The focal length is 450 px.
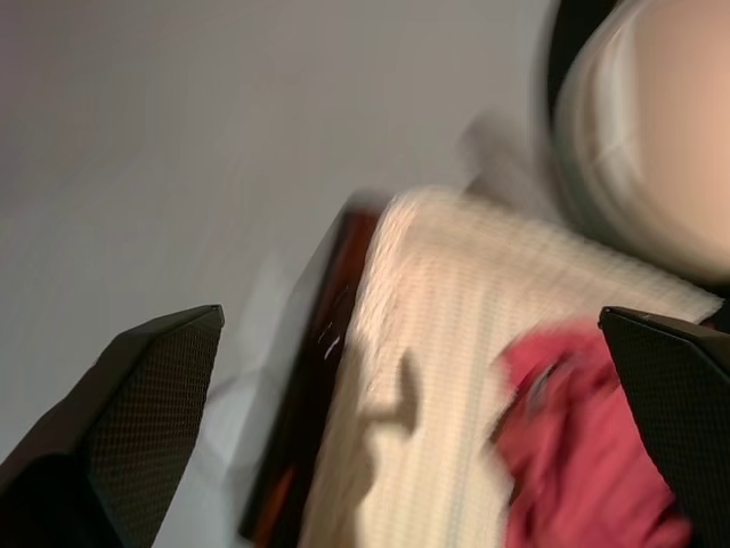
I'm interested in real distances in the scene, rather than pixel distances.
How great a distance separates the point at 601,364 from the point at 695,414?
11.80 inches

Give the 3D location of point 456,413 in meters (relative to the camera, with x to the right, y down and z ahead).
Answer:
(0.072, 0.104, 0.344)

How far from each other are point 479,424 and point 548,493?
6.5 cm

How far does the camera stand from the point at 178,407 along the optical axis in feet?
0.30

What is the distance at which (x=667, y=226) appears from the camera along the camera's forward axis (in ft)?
1.20

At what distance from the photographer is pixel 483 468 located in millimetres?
339

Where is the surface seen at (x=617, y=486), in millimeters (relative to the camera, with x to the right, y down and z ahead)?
(177, 145, 307)

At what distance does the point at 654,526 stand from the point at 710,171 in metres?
0.27

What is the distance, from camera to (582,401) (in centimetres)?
32.4

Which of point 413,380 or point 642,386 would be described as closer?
point 642,386

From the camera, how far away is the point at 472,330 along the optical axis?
359 millimetres

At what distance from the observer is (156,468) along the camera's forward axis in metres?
0.08

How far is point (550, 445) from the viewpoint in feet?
1.02

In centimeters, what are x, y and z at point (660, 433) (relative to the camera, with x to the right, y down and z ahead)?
(5.7, 3.0, 8.5)

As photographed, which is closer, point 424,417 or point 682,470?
point 682,470

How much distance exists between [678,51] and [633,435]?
12.24 inches

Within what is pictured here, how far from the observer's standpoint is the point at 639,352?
0.299ft

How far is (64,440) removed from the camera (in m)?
0.06

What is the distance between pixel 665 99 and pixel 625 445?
0.28 meters

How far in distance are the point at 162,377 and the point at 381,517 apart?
279mm

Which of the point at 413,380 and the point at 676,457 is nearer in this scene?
the point at 676,457
